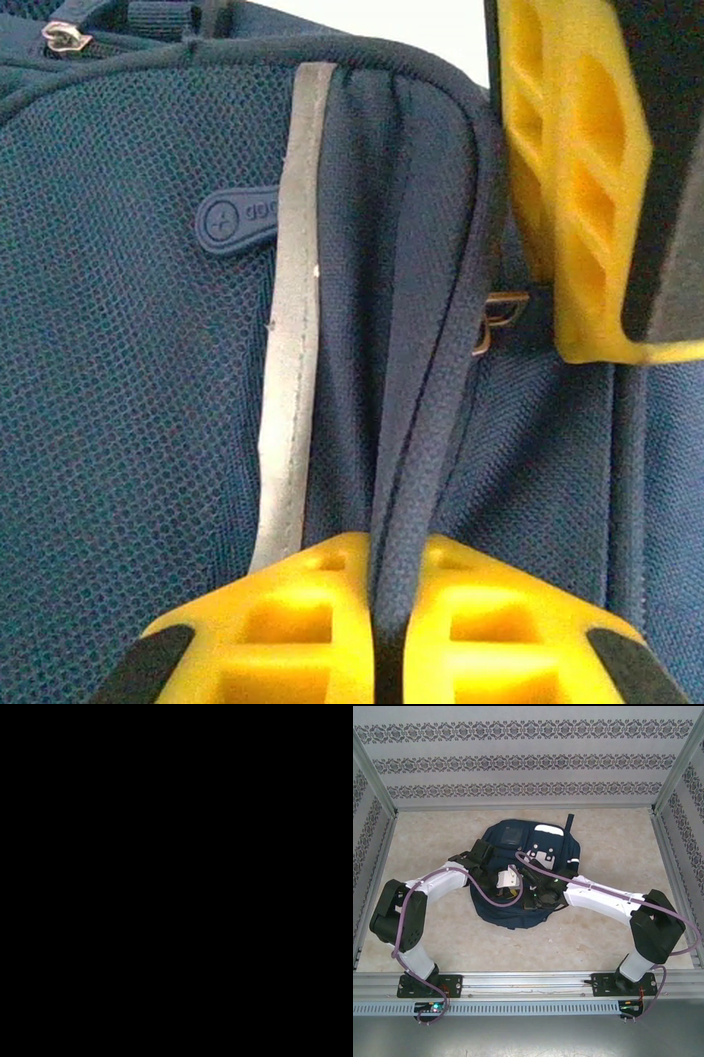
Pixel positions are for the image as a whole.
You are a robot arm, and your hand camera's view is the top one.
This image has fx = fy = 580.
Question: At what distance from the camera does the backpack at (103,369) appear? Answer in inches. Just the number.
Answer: 4.9

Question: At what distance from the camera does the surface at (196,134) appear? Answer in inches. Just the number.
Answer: 5.1

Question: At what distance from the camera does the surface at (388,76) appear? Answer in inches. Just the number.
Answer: 4.4

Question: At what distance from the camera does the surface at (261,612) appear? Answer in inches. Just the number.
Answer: 2.8

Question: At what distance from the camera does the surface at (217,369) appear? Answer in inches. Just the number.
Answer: 4.7

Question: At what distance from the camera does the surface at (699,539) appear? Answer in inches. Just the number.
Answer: 4.0

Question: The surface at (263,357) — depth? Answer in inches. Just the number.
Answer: 4.5

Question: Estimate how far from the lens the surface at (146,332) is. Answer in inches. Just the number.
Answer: 4.9

